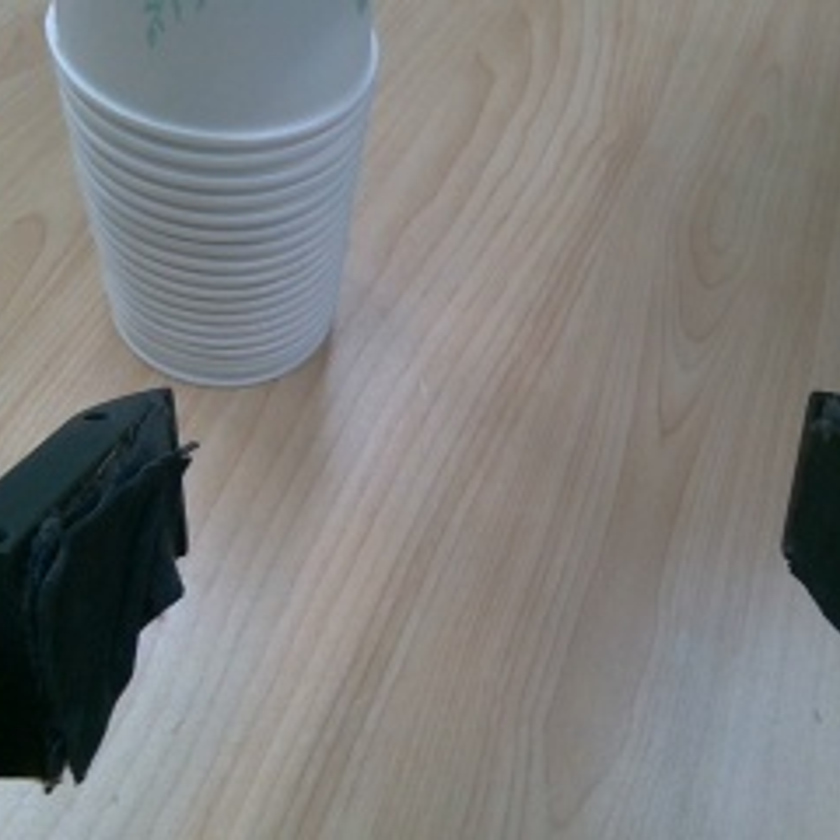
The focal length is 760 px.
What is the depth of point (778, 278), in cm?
30.5
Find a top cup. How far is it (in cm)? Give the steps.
Position in the image: (225, 71)
Edge pixels: (68, 71), (365, 71)
Span in pixels = 365 - 68 = 297 px
Physical span ≈ 6.2 cm
Depth = focal length · physical span / span in pixels = 760 · 6.2 / 297 = 15.9 cm
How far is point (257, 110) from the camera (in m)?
0.153
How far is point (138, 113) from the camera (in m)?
0.154
